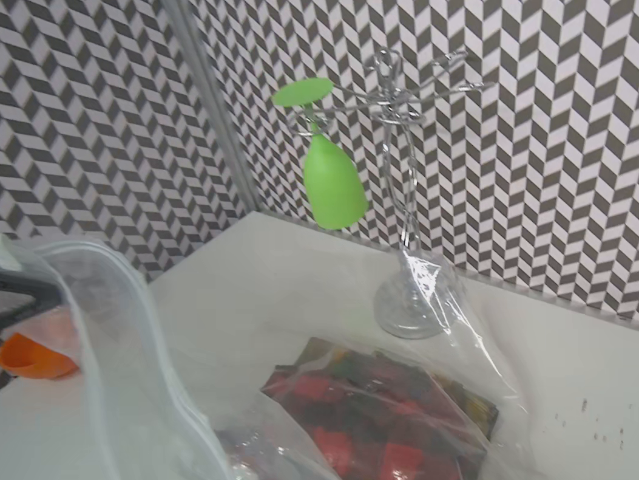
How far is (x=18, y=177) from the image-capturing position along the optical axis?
0.757 metres

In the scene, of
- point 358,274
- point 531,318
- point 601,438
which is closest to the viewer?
point 601,438

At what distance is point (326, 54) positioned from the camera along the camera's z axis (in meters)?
0.674

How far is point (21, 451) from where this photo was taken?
0.610 m

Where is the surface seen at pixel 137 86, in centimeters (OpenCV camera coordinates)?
(-31.1, -25.2, 84.2)

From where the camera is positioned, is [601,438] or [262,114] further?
[262,114]

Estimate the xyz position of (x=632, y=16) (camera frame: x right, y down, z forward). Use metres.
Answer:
(0.317, -0.213, 0.375)

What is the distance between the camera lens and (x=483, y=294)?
64.1 centimetres

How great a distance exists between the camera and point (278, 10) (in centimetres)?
69.7

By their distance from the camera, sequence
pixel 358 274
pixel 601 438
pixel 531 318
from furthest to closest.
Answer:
pixel 358 274, pixel 531 318, pixel 601 438

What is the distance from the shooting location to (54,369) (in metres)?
0.690

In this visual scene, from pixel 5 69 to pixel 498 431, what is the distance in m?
0.833

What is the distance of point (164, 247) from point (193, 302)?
0.752 feet

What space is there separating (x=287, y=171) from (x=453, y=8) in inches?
19.03

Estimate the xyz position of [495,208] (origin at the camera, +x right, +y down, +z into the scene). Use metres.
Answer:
(0.275, -0.045, 0.595)

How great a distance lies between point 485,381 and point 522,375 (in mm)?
53

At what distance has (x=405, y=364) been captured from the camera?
56.6 centimetres

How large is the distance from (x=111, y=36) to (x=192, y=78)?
0.152m

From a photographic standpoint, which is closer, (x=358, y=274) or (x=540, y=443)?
(x=540, y=443)

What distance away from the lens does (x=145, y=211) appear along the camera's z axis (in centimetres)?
91.6

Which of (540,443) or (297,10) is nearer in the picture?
(540,443)

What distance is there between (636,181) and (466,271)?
0.312m

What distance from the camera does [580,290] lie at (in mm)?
559
